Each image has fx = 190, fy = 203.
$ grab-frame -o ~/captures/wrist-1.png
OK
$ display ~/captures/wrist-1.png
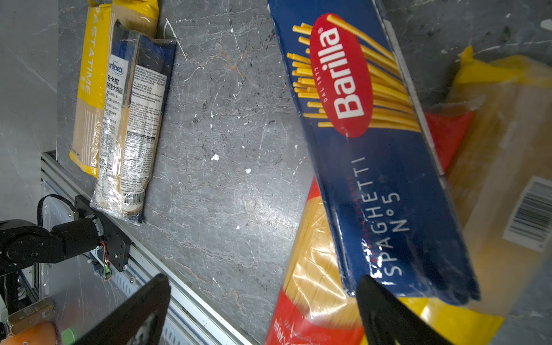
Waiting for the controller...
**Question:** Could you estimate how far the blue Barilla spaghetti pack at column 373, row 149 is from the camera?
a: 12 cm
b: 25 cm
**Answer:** a: 12 cm

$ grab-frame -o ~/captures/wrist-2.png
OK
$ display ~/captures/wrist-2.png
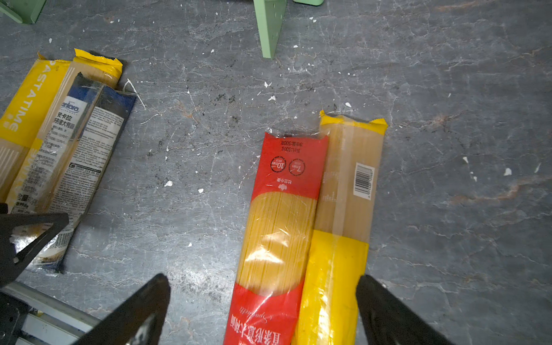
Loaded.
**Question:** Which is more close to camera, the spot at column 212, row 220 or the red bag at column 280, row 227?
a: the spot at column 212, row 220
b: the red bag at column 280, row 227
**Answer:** b: the red bag at column 280, row 227

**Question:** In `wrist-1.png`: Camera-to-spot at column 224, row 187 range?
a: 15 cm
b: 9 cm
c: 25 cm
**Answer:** c: 25 cm

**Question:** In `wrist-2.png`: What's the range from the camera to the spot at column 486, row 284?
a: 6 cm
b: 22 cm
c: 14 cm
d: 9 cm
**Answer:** b: 22 cm

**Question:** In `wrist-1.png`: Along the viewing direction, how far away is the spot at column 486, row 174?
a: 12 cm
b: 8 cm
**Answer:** a: 12 cm

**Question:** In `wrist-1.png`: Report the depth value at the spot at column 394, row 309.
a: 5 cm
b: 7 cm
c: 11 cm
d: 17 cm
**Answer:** b: 7 cm

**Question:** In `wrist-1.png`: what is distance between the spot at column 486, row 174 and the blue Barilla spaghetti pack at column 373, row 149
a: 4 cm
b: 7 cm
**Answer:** b: 7 cm

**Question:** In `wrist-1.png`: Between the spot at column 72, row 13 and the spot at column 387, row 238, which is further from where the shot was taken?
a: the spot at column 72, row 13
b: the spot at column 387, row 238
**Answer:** a: the spot at column 72, row 13

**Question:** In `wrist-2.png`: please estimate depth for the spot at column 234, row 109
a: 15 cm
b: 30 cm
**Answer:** b: 30 cm

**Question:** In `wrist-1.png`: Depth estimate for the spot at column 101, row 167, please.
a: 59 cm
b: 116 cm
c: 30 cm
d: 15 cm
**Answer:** c: 30 cm

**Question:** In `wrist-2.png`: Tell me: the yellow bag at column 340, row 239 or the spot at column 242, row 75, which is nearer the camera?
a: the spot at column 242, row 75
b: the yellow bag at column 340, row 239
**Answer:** b: the yellow bag at column 340, row 239

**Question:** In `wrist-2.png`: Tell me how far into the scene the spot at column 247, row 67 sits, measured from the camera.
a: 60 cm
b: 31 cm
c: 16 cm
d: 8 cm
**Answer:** b: 31 cm

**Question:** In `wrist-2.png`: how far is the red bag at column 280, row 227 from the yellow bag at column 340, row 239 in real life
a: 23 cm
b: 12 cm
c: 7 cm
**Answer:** c: 7 cm

